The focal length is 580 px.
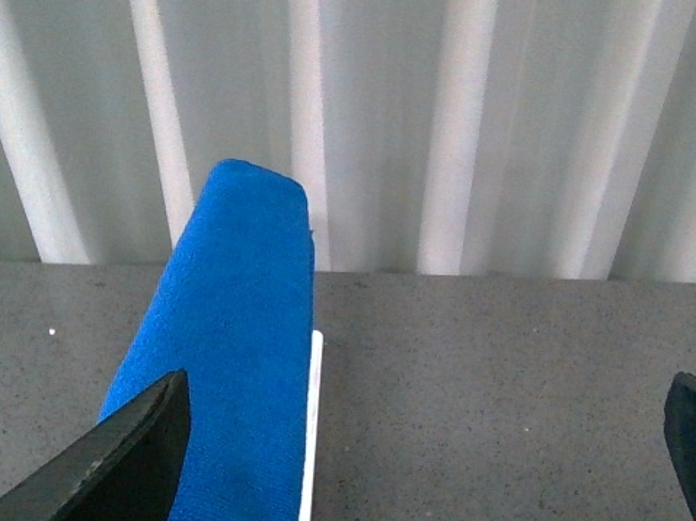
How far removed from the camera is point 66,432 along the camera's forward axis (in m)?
0.459

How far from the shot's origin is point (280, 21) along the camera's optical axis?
1.813 ft

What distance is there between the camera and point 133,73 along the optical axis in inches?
23.03

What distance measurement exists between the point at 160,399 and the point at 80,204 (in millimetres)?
619

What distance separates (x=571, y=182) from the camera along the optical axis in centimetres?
63.7

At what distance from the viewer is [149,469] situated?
0.280ft

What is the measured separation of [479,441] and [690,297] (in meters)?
0.368

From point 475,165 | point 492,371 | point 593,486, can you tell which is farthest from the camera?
point 475,165

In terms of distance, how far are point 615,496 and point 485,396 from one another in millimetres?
128

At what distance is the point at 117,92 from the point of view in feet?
1.983

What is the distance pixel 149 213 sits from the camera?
680 mm

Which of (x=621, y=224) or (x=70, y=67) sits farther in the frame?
(x=621, y=224)

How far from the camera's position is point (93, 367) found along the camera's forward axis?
20.59 inches

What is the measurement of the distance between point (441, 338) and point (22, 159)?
464 mm

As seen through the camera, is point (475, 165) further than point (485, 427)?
Yes

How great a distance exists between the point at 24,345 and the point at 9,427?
10.6 centimetres

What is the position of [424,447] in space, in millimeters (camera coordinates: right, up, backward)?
(60, -147, -450)

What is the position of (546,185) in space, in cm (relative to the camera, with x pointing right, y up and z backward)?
(22.5, 8.5, -65.1)

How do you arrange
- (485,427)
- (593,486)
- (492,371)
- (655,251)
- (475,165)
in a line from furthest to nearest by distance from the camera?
(655,251), (475,165), (492,371), (485,427), (593,486)

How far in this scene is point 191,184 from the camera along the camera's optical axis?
0.609 meters

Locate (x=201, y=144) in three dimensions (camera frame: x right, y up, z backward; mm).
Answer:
(-148, 117, -598)

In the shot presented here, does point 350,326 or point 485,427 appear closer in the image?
point 485,427

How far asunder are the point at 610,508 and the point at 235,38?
51.9 centimetres
